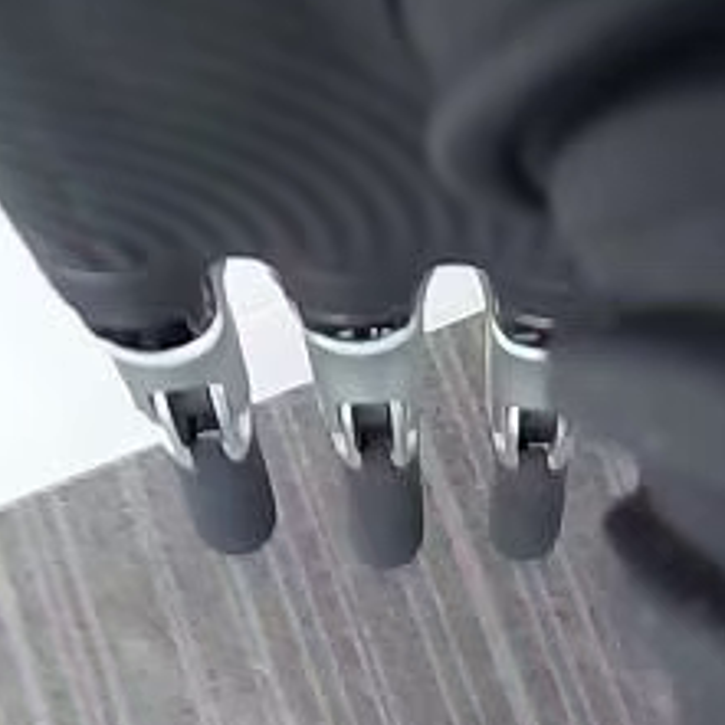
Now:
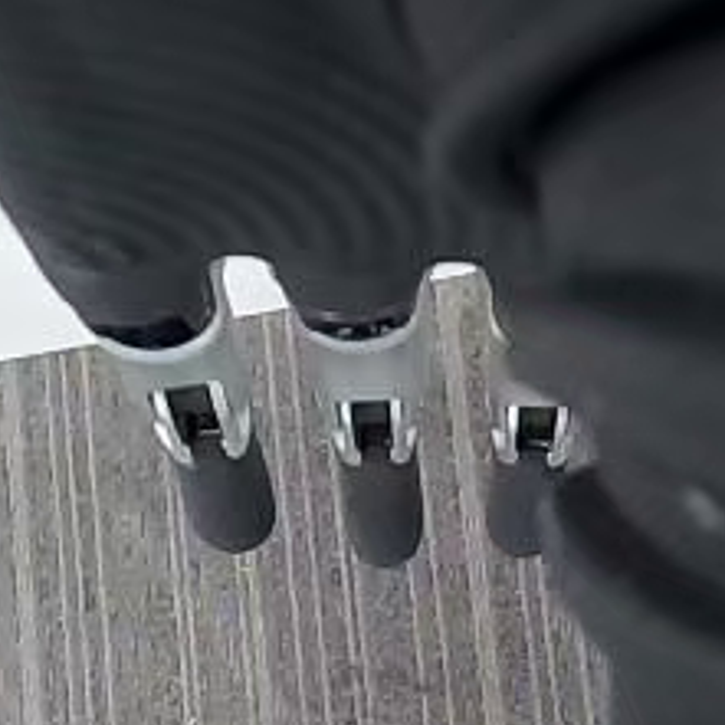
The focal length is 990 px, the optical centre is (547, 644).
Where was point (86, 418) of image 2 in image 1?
[70, 554]
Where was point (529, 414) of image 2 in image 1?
on the gripper
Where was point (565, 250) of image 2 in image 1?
on the gripper
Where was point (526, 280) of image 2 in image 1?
on the gripper
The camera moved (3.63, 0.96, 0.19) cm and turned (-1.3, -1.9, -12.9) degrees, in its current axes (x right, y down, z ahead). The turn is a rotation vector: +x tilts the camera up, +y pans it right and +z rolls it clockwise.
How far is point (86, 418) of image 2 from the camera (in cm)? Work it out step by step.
In image 1: (70, 554)
Lens distortion: small
With the camera's turn undone = (70, 554) rotated by (1.3, 1.9, 12.9) degrees = (142, 433)
Parallax in x = 142 - 86 = 56 px
Pixels from centre = 142 - 547 = -405 px
Depth = (focal length · move right - pixels from centre · move ahead) / parallax = (990 · 3.63 - (-405) · 0.19) / 56 = (3593.7 - (-76.95)) / 56 = 3670.65 / 56 = 65.5 cm
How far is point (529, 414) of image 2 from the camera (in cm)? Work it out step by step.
In image 1: it moves with the camera, so can't triangulate
Depth by eye ≈ 15.3 cm
